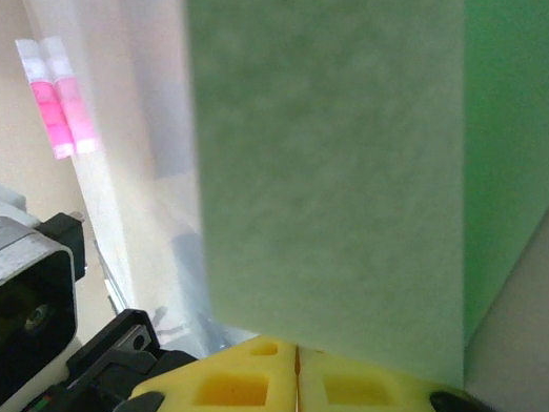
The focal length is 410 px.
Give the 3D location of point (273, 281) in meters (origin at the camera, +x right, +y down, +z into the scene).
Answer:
(0.000, 0.012, 0.065)

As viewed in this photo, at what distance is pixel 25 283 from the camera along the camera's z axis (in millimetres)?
111

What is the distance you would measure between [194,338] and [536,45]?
0.225m

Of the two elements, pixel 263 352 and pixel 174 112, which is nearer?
pixel 263 352

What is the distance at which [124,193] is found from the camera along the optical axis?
0.288 metres

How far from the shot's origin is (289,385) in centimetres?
6.7

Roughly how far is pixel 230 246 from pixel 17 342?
9.1 cm

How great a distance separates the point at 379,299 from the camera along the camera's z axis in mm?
63

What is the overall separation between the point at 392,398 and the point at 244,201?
4.0 centimetres

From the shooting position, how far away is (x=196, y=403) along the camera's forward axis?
6.3cm

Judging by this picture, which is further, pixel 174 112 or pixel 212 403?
pixel 174 112

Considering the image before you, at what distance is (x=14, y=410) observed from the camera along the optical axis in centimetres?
14.6

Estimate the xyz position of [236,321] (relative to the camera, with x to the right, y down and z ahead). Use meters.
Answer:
(-0.006, 0.019, 0.069)

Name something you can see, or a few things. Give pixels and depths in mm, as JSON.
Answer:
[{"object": "paper", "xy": [327, 137], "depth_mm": 55}]

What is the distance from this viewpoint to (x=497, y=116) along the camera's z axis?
46 millimetres

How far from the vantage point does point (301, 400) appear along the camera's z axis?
6.4 centimetres

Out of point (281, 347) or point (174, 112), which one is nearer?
point (281, 347)
